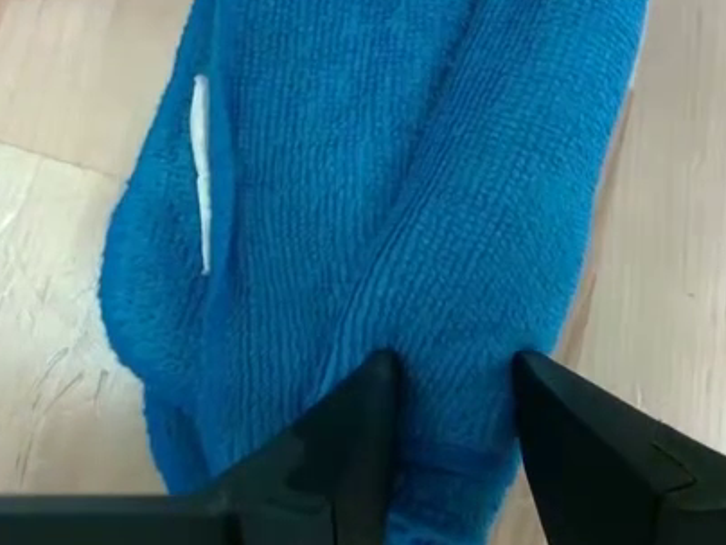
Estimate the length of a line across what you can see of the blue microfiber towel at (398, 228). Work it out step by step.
True span ≈ 8.3 cm
Edges: (145, 147), (574, 286)
Span in the image = sqrt((574 - 145)^2 + (286 - 147)^2) = 451 px
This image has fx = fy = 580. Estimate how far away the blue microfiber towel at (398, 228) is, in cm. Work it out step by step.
Depth = focal length * true span / span in the image = 580 * 8.3 / 451 = 10.7 cm
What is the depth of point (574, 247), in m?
0.105
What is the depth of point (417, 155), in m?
0.105
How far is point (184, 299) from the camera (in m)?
0.104
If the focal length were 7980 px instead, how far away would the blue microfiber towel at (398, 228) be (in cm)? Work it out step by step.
Depth = focal length * true span / span in the image = 7980 * 8.3 / 451 = 146.9 cm
